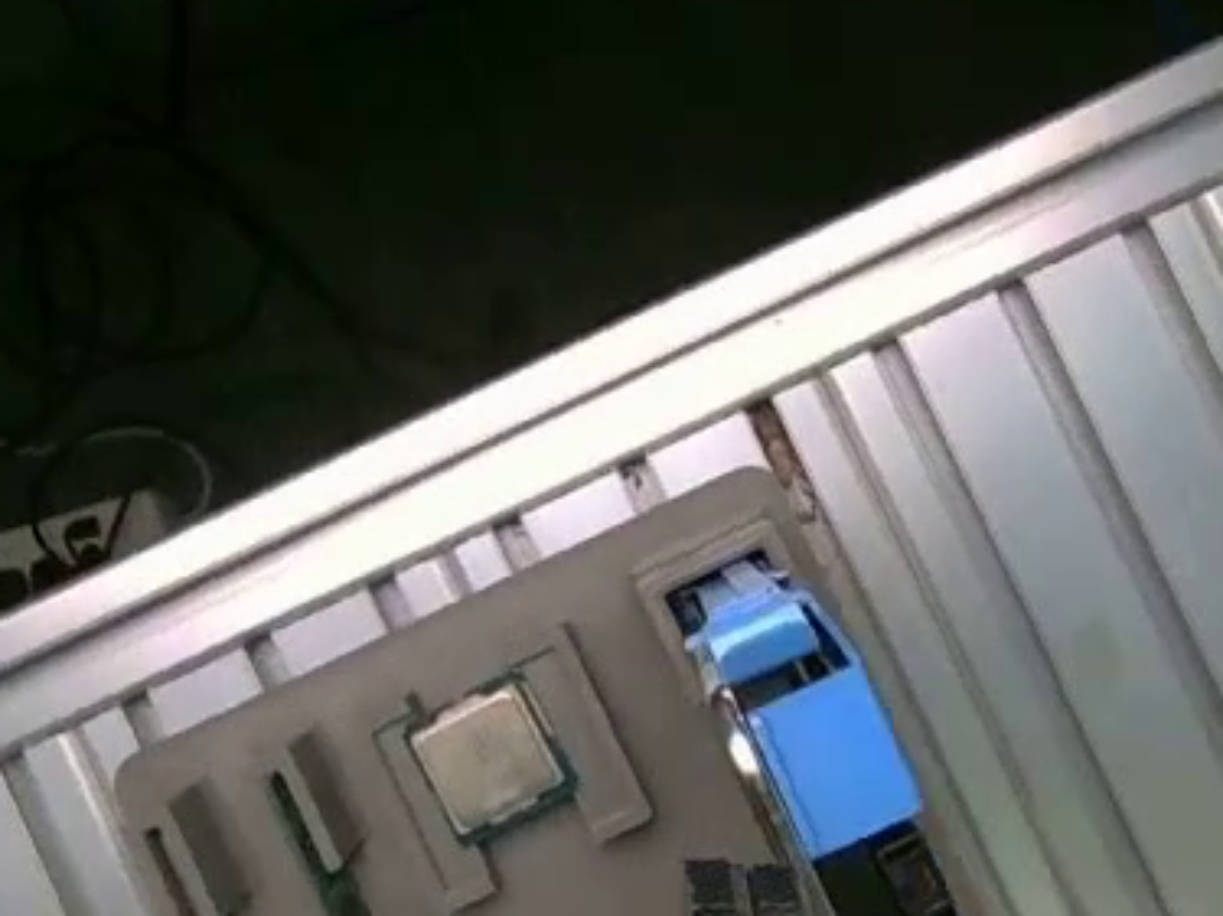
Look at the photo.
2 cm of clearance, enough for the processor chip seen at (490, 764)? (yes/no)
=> no
